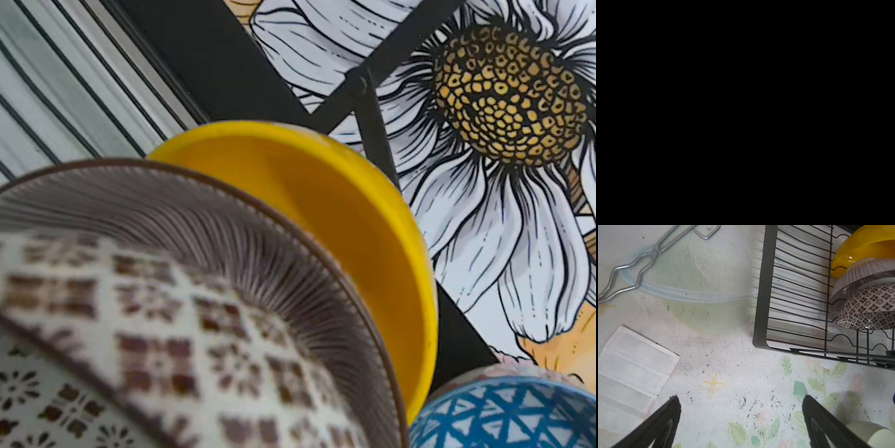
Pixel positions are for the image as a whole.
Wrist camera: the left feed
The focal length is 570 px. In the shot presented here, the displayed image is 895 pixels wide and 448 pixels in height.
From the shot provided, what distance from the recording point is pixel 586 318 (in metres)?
0.379

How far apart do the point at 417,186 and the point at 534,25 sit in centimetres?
12.7

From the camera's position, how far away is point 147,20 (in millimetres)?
314

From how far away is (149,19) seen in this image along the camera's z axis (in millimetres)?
314

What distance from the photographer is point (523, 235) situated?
377mm

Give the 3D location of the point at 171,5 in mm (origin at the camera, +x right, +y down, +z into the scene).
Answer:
(-65, -109, 313)

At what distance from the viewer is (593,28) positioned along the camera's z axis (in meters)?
0.317

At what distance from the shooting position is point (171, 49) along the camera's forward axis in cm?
31.6

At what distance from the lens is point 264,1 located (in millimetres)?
394

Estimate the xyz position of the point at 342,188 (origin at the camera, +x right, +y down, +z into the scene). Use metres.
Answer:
(0.014, -0.009, 0.161)

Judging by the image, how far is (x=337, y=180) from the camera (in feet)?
0.527

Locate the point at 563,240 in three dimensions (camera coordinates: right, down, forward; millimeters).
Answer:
(183, 11, 367)

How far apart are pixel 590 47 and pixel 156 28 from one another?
0.825 feet

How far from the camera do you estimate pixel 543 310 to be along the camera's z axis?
389 millimetres
